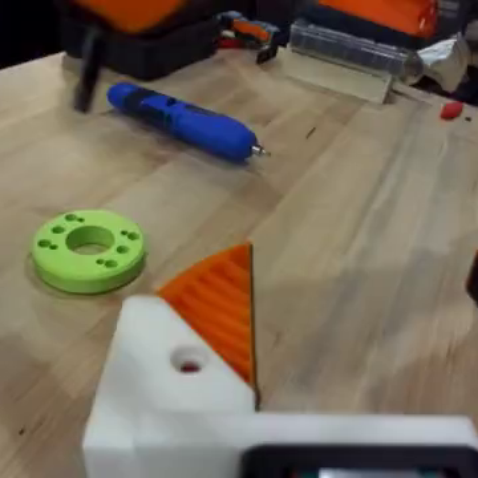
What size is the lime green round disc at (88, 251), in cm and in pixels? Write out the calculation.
Real size ~ 8.4 cm
Opposite edges: (32, 251), (144, 251)
Size in pixels = 144 - 32 = 112 px
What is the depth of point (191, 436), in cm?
10.4
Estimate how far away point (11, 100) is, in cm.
61.1
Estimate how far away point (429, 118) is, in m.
0.80
